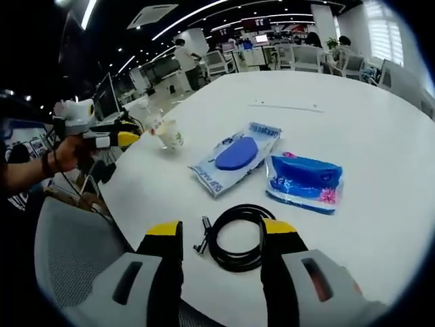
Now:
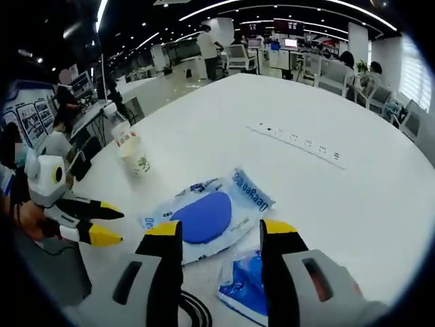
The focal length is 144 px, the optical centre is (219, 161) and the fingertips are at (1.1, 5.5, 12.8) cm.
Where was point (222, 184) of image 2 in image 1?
[244, 134]
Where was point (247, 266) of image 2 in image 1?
[284, 160]
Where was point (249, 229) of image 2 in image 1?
[271, 147]
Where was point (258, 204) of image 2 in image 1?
[271, 134]
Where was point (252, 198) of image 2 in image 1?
[266, 133]
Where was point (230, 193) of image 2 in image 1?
[251, 135]
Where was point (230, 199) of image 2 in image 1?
[253, 138]
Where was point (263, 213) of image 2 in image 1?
[276, 138]
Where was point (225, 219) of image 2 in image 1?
[253, 149]
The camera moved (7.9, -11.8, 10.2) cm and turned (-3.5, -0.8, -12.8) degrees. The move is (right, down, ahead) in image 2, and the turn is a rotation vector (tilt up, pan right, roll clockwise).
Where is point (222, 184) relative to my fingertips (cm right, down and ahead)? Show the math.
Match in image 1: (244, 134)
Lens distortion: small
Corrected for the turn = (244, 134) rotated by (3.5, 0.8, 12.8) degrees = (253, 131)
Shift in y = 131 − 184 = -53 px
Pixels from centre = 131 − 161 = -30 px
Depth = (focal length × move down − pixels from centre × move ahead) ÷ shift = (144 × (-11.8) − (-30) × 10.2) ÷ (-53) = (-1699.2 − (-306)) ÷ (-53) = -1393.2 ÷ (-53) = 26.3 cm
Right of the camera = (x − centre x) × depth ÷ focal length = (222 − 219) × 26.3 ÷ 144 = 0.5 cm
Down from the camera = (y − centre y) × depth ÷ focal length = (184 − 161) × 26.3 ÷ 144 = 4.2 cm
From the fingertips = (right, down, depth) − fingertips = (0.5, 4.2, 26.3) − (1.1, 5.5, 12.8) = (-0.6, -1.3, 13.5) cm
If I closed now, would that point be between the fingertips? no
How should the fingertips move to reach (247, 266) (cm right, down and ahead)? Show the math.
Match in image 1: (284, 160)
Lens distortion: too large to triangulate
Depth ≈ 13.4 cm
Right of the camera ≈ 3.2 cm
Down from the camera ≈ 12.3 cm
From the fingertips = (right, down, depth) − fingertips = (3.2, 12.3, 13.4) − (1.1, 5.5, 12.8) = (2.1, 6.8, 0.6) cm
If I closed now, would that point be between the fingertips? no
